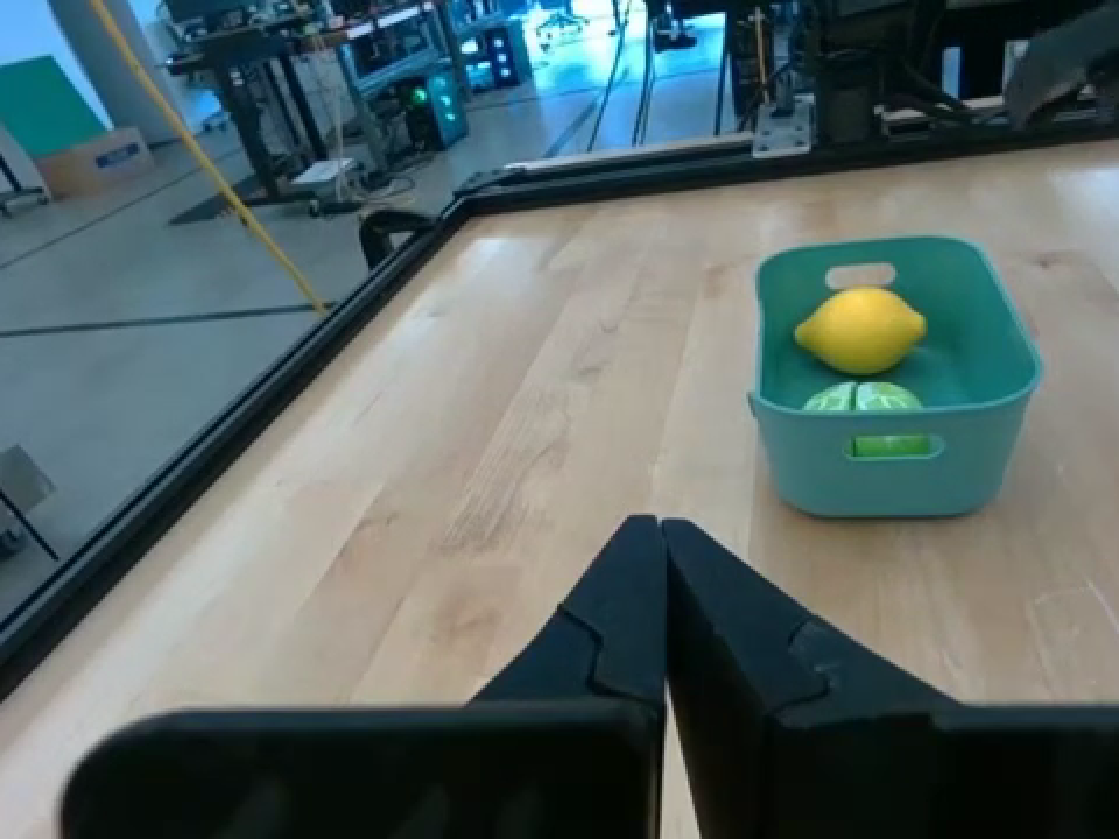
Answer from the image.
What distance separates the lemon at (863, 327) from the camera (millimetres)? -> 352 mm.
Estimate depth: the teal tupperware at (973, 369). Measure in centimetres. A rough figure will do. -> 34 cm.
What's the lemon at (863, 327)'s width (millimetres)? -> 43 mm.
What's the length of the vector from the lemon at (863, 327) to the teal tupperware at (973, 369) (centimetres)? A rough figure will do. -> 5 cm.
